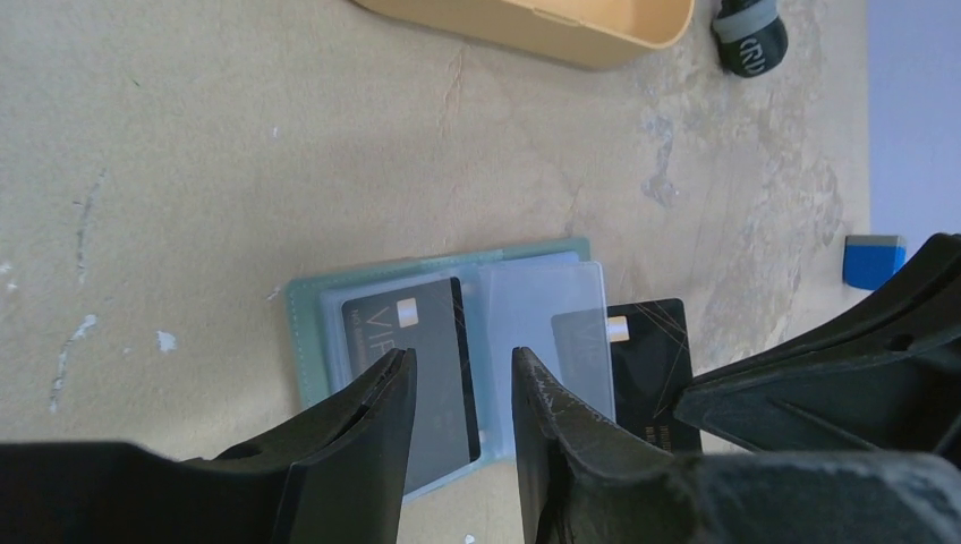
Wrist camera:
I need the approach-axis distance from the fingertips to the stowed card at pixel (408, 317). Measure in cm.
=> 3.9 centimeters
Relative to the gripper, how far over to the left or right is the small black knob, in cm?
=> Right: 17.3 centimeters
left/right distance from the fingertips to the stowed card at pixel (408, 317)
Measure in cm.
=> Left: 2.4 centimeters
